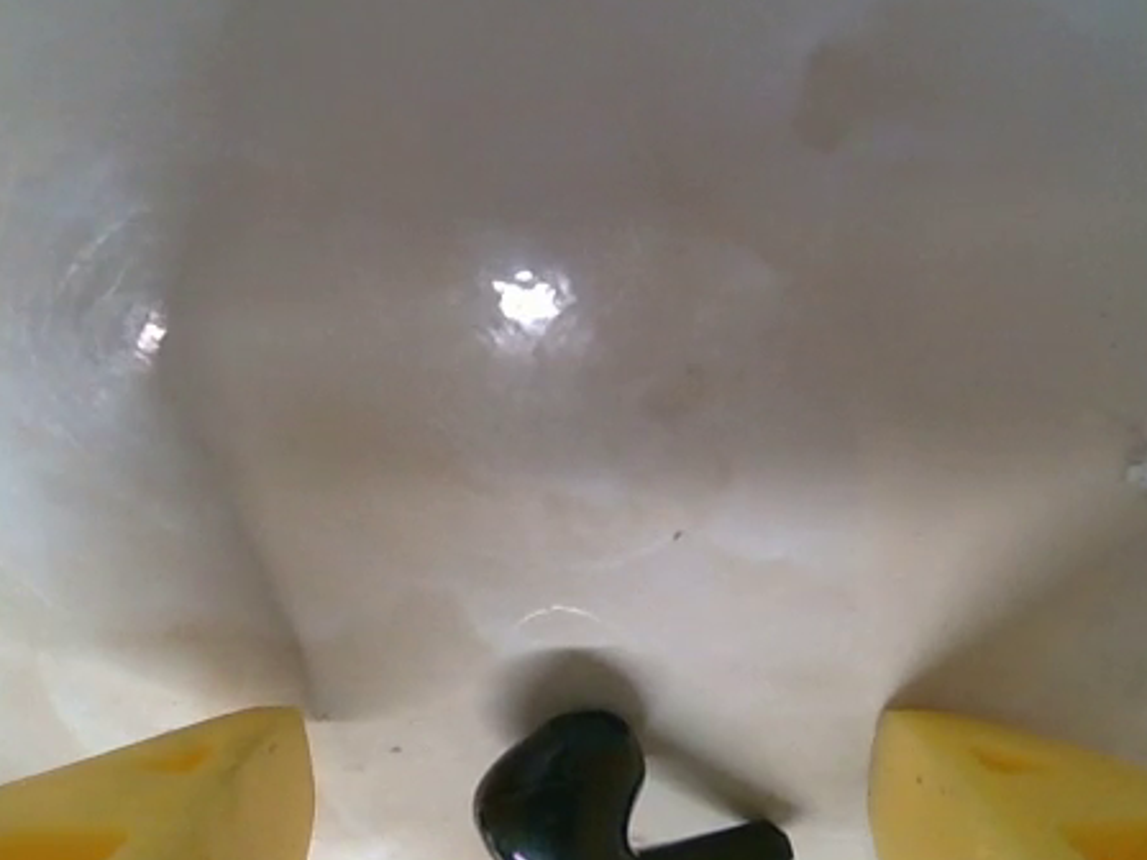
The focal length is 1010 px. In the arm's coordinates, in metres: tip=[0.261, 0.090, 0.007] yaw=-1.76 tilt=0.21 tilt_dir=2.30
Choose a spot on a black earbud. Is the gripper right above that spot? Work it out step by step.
Black earbud: at (569, 815)
Going straight down, the gripper lands at: (593, 757)
Offset right in the picture ≈ -0.002 m
Offset up in the picture ≈ 0.003 m
Picture right, in the arm's axes = (cos(yaw), sin(yaw)) = (cos(-1.76), sin(-1.76)) = (-0.188, -0.982)
Picture up, in the arm's axes = (-sin(yaw), cos(yaw)) = (0.982, -0.188)
Move = offset right × picture right + offset up × picture up = -0.002 × (-0.188, -0.982) + 0.003 × (0.982, -0.188) = (0.003, 0.001) m
Target = tip + move = (0.261, 0.090) + (0.003, 0.001) = (0.264, 0.091) m
Distance to move = √(0.003² + 0.001²) = 0.003 m
Lined up (within 0.02 m)? 0.003 < 0.02, so yes
